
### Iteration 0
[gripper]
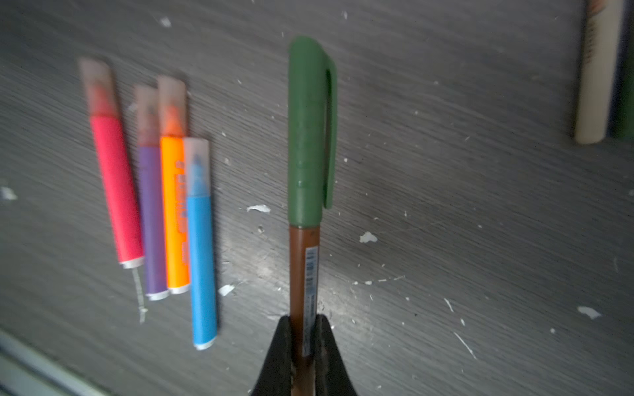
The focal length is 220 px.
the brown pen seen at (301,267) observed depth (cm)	8.0

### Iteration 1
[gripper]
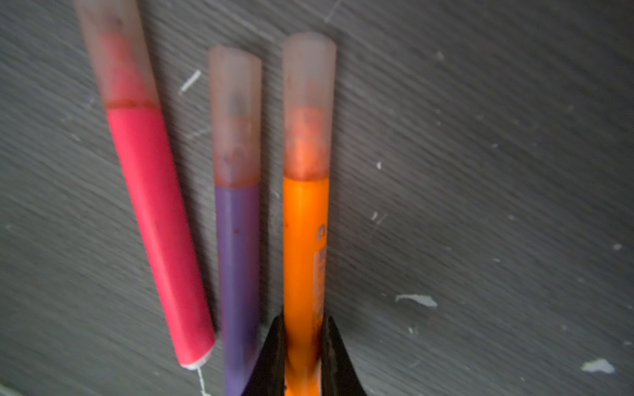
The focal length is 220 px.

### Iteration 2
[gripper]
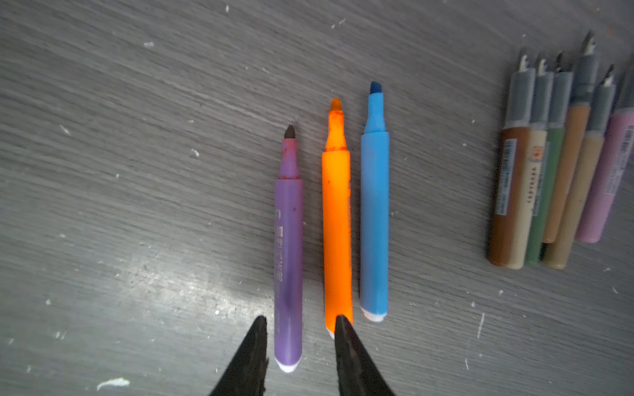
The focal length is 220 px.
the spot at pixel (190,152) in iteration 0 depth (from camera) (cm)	14.4
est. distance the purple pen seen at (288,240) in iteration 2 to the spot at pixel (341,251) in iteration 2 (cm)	2.9
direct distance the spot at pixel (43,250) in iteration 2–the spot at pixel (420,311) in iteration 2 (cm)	21.4
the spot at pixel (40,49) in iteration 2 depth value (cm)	10.5
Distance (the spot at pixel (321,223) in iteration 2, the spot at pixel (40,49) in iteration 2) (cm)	15.9
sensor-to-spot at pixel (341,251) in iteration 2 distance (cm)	11.9
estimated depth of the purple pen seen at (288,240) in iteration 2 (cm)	11.5
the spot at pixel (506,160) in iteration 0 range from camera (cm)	13.3
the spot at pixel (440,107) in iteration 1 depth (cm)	6.9
